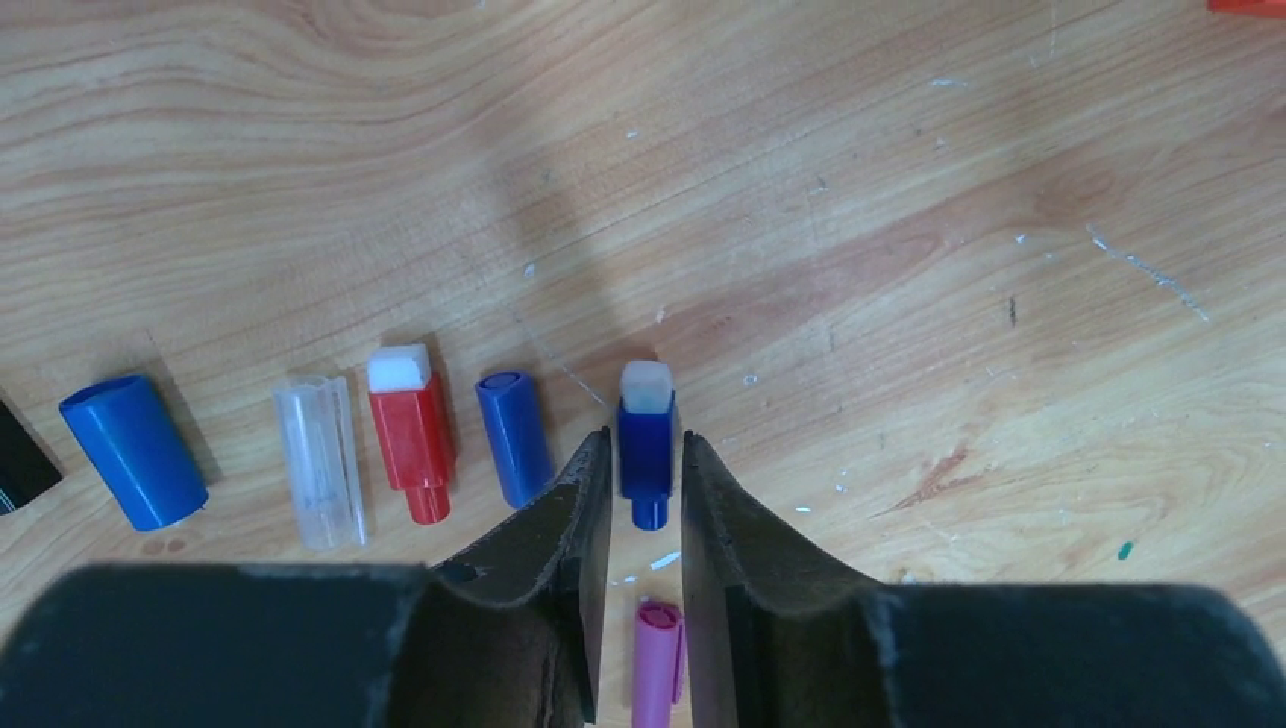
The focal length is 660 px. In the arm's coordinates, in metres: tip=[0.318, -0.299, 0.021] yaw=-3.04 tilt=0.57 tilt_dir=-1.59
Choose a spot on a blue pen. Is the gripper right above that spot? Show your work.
Blue pen: pixel (649, 413)
Going straight down, the gripper lands at: (648, 447)
Offset right in the image ~ -0.001 m
Offset up in the image ~ 0.012 m
Image right, in the arm's axes = (cos(yaw), sin(yaw)) = (cos(-3.04), sin(-3.04)) = (-0.995, -0.101)
Image up, in the arm's axes = (-sin(yaw), cos(yaw)) = (0.101, -0.995)
Move = offset right * image right + offset up * image up = -0.001 * (-0.995, -0.101) + 0.012 * (0.101, -0.995) = (0.002, -0.012) m
Target = tip + move = (0.318, -0.299) + (0.002, -0.012) = (0.320, -0.311) m
Length of the move = sqrt(0.002**2 + (-0.012)**2) = 0.012 m
Lined up (within 0.02 m)? 0.012 < 0.02, so yes
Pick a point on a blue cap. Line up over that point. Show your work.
Blue cap: pixel (114, 413)
Going straight down, the gripper lands at: (648, 447)
Offset right in the image ~ -0.108 m
Offset up in the image ~ 0.013 m
Image right, in the arm's axes = (cos(yaw), sin(yaw)) = (cos(-3.04), sin(-3.04)) = (-0.995, -0.101)
Image up, in the arm's axes = (-sin(yaw), cos(yaw)) = (0.101, -0.995)
Move = offset right * image right + offset up * image up = -0.108 * (-0.995, -0.101) + 0.013 * (0.101, -0.995) = (0.109, -0.002) m
Target = tip + move = (0.318, -0.299) + (0.109, -0.002) = (0.427, -0.301) m
Length of the move = sqrt(0.109**2 + (-0.002)**2) = 0.109 m
Already lined up (within 0.02 m)? 0.109 >= 0.02, so no
